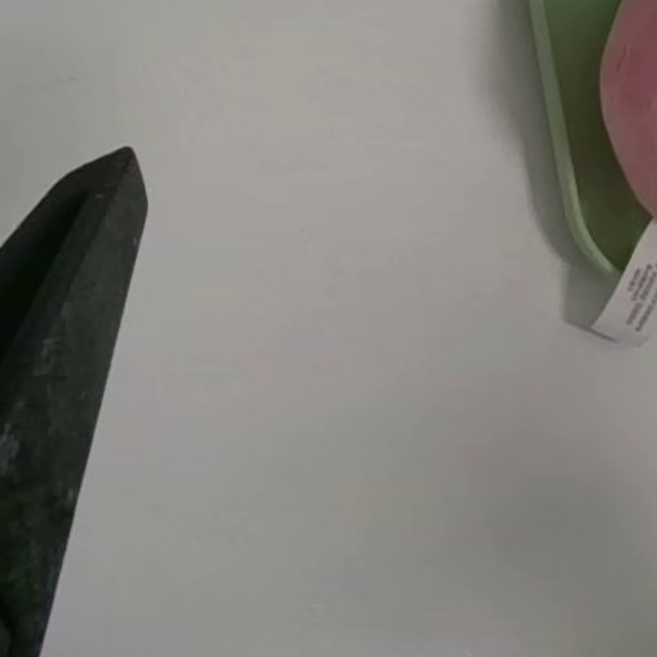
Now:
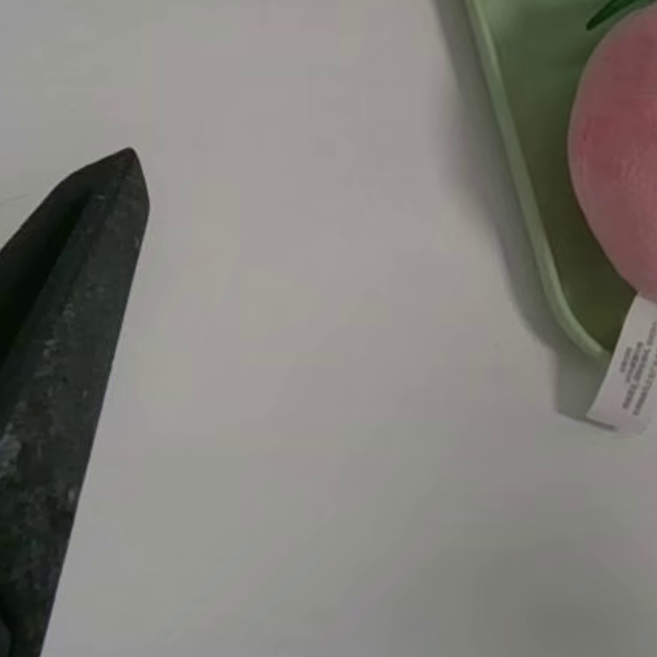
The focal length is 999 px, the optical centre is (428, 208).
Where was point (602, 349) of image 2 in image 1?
[612, 267]
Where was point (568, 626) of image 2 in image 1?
[554, 516]
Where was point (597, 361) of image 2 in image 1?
[607, 278]
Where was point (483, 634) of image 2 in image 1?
[476, 517]
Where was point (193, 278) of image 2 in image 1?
[228, 171]
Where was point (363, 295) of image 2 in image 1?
[389, 198]
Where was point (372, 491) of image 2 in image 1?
[384, 382]
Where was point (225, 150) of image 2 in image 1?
[265, 47]
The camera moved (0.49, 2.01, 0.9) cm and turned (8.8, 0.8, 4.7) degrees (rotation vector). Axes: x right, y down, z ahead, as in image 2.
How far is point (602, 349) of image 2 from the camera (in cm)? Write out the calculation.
In image 1: (612, 267)
Lens distortion: small
Corrected for the turn = (612, 267) rotated by (-8.8, -0.8, -4.7) degrees = (612, 408)
Shift in y = 408 - 349 = 59 px
Pixels from centre = 408 - 208 = 200 px
Depth = (focal length · move down - pixels from centre · move ahead) / shift = (999 · 2.01 - 200 · 0.9) / 59 = (2007.99 - 180) / 59 = 1827.99 / 59 = 31.0 cm
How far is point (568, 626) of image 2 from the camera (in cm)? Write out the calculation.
In image 1: (554, 516)
Lens distortion: small
Corrected for the turn = (554, 516) rotated by (-8.8, -0.8, -4.7) degrees = (580, 681)
Shift in y = 681 - 626 = 55 px
Pixels from centre = 681 - 208 = 473 px
Depth = (focal length · move down - pixels from centre · move ahead) / shift = (999 · 2.01 - 473 · 0.9) / 55 = (2007.99 - 425.7) / 55 = 1582.29 / 55 = 28.8 cm
